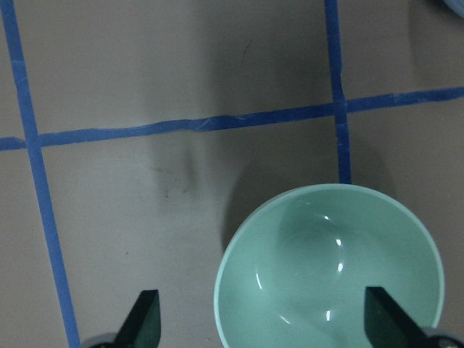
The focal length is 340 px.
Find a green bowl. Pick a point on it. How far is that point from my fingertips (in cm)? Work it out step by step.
Where the fingertips would meet: pixel (260, 295), depth ≈ 16.0 cm
Green bowl: pixel (300, 262), depth ≈ 27.5 cm
Ahead = object depth - fingertip depth = 27.5 - 16.0 = 11.5 cm
Right of the fingertips ≈ 4.2 cm
Down from the fingertips ≈ 1.4 cm
Straight-line distance = sqrt(ahead^2 + right^2 + down^2) = sqrt(11.5^2 + 4.2^2 + 1.4^2) = 12.3 cm
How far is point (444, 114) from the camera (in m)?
0.271
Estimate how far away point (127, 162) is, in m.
0.263
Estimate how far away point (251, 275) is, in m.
0.259
